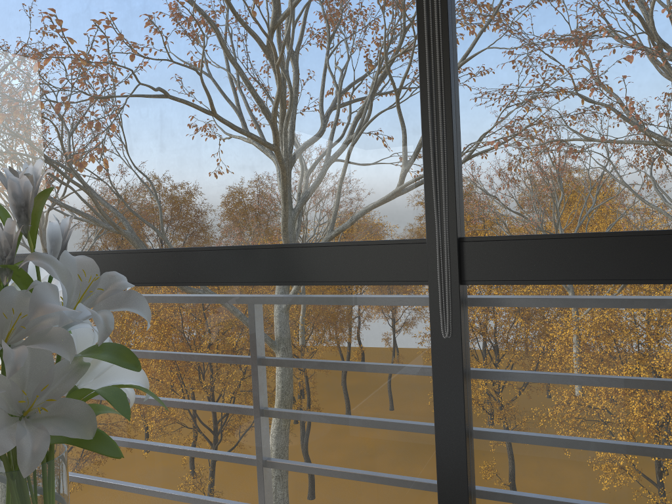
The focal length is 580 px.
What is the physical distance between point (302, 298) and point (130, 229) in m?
8.56

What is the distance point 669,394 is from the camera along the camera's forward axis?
1004 inches

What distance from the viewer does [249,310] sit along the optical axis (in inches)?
200

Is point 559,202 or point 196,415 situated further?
point 196,415

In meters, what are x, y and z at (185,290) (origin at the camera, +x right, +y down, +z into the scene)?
(-3.42, 1.00, 13.20)

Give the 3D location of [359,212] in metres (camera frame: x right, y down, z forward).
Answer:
(0.54, -0.75, 13.22)

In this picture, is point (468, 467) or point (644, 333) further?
point (644, 333)

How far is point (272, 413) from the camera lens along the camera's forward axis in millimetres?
4763

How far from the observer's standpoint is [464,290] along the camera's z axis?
14.5 ft

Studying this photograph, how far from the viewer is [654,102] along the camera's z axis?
8.51ft

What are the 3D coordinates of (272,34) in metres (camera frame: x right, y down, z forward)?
(-1.43, -4.77, 13.11)

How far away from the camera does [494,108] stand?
9.68 ft

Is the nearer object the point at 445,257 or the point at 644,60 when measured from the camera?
the point at 445,257

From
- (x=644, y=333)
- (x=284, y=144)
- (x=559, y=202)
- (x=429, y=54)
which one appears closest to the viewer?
(x=429, y=54)

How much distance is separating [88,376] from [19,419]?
0.52ft

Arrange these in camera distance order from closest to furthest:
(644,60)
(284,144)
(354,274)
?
(354,274) → (644,60) → (284,144)

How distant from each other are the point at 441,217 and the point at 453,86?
255mm

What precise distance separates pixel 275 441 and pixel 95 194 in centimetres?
703

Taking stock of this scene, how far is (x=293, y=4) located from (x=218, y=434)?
30.1 meters

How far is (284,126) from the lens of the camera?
1305 cm

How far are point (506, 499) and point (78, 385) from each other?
11.5 feet

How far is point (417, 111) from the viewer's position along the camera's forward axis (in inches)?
122

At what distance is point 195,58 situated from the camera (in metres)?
3.46
